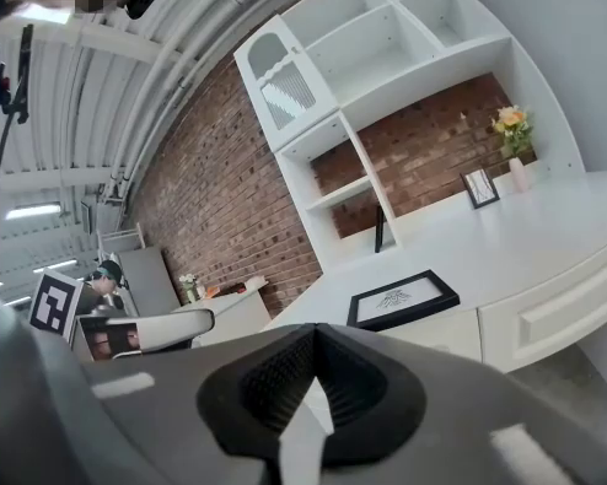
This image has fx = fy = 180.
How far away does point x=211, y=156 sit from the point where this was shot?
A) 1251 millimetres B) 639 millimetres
A
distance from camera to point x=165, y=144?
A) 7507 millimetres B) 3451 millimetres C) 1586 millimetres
C
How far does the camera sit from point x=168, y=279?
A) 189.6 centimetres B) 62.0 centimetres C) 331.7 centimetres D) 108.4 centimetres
A
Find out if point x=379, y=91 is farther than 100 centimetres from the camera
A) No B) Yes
A
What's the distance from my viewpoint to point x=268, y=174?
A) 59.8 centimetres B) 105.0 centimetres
B
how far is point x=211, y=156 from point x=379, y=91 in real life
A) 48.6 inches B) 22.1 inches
A
